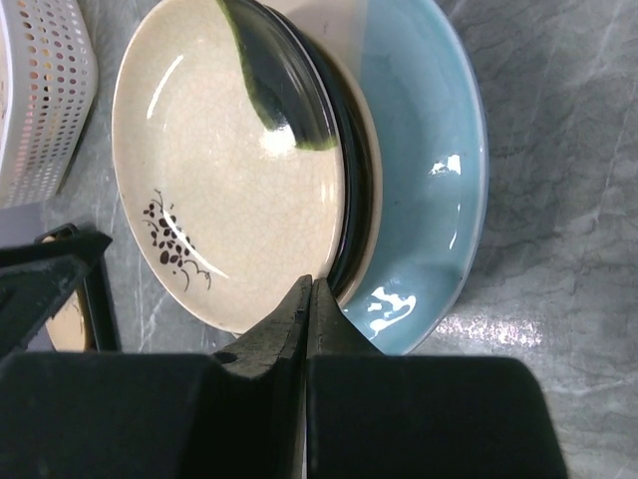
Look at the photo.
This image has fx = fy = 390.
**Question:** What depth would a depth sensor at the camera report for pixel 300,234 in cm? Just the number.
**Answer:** 16.7

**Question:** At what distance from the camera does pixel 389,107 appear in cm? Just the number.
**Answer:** 16.4

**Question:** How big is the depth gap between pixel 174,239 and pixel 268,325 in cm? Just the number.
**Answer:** 12.3

